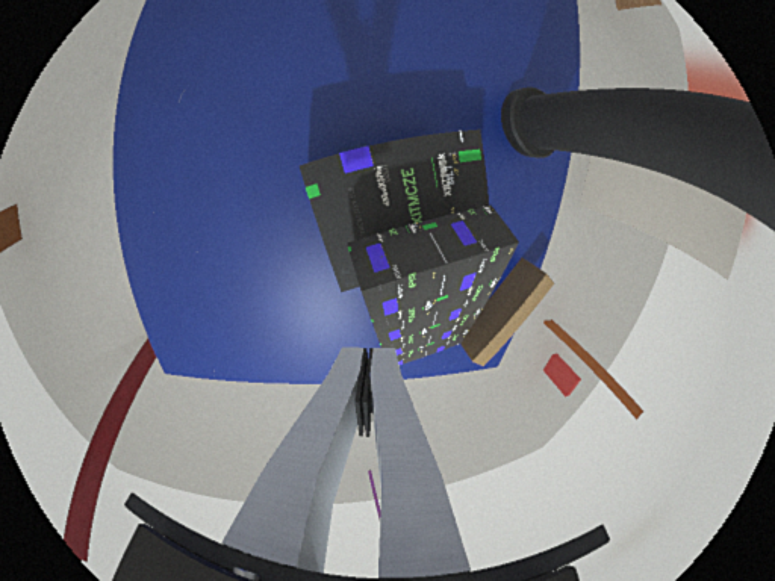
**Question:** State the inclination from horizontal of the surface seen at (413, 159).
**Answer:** Roughly 0 deg

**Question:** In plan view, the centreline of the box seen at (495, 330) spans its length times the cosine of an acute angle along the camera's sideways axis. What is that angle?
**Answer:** Roughly 54 deg

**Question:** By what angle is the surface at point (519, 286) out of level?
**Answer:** Roughly 90 deg

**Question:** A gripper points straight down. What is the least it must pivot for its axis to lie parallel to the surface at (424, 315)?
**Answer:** Roughly 60 deg

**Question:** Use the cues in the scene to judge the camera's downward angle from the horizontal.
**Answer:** Roughly 58 deg

